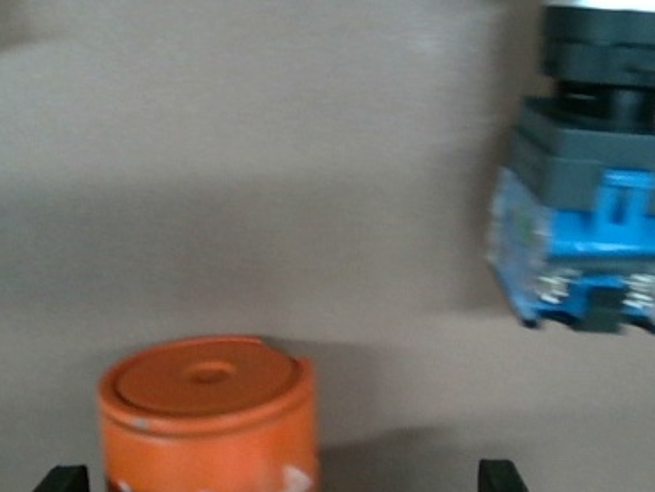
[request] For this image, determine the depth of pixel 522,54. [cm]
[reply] 15.3 cm.
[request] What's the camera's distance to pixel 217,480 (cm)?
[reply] 12.7 cm.
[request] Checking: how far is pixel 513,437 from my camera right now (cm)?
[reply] 17.4 cm.
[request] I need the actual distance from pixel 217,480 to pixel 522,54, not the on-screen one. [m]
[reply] 0.110 m.
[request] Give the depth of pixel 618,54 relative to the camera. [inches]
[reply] 4.8 in.
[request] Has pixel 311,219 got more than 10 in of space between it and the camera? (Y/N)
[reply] N.
